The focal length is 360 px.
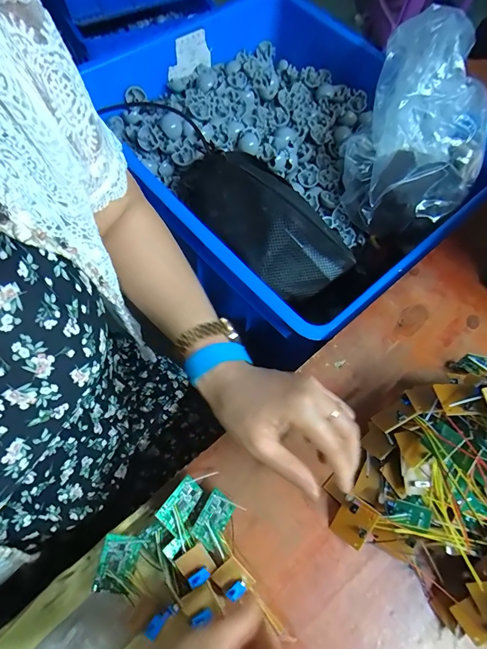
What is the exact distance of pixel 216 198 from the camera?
1.721 feet

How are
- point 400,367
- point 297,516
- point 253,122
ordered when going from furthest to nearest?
point 253,122 → point 400,367 → point 297,516

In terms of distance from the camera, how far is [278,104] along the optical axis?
0.72 m

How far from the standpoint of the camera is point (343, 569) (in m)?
0.30

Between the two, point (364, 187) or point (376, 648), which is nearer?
point (376, 648)

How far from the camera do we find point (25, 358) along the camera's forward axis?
0.711 feet

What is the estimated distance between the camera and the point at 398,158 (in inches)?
21.86

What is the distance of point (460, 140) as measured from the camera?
1.900 ft

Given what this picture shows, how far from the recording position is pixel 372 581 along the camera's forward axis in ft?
0.99

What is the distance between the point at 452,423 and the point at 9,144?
1.176 feet

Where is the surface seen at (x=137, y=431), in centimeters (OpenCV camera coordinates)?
(-12.1, 12.6, 40.9)

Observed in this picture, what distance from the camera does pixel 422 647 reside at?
27.8 centimetres

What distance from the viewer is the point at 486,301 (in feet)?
1.46

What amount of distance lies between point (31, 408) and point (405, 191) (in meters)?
0.55

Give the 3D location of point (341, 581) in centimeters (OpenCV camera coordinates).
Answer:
(8.8, 22.8, 29.7)

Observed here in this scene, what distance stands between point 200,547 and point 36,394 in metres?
0.18

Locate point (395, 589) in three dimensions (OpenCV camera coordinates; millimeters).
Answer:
(137, 239, 299)

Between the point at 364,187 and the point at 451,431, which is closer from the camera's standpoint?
the point at 451,431

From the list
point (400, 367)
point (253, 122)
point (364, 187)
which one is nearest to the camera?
point (400, 367)

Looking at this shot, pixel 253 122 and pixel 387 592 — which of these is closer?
pixel 387 592

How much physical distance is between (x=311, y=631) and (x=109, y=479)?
0.24 m

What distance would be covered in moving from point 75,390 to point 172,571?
0.17 meters

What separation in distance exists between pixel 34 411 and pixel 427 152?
639 millimetres
